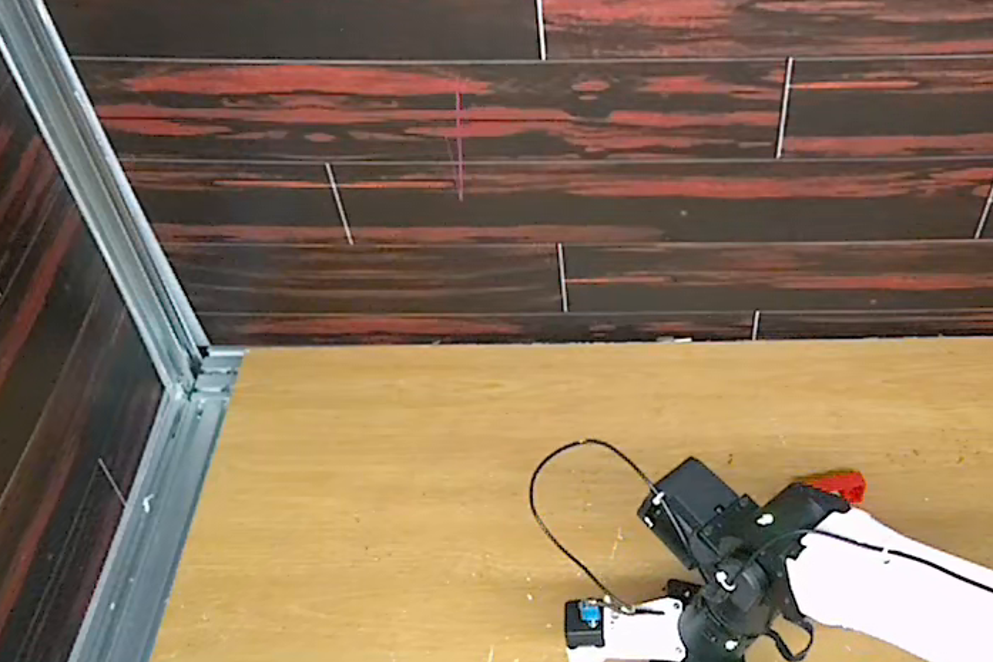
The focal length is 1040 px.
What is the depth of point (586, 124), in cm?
100.2
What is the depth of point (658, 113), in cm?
99.7
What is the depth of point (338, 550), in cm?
106.4
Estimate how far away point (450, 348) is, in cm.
124.7
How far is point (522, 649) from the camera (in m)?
0.993
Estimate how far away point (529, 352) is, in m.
1.244
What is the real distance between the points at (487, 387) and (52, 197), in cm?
47.0
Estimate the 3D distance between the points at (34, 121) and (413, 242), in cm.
36.4
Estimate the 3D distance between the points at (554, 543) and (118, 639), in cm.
50.2
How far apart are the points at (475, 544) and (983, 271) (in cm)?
63.9
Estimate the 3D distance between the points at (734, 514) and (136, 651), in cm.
62.9
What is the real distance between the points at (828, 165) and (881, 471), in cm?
32.4
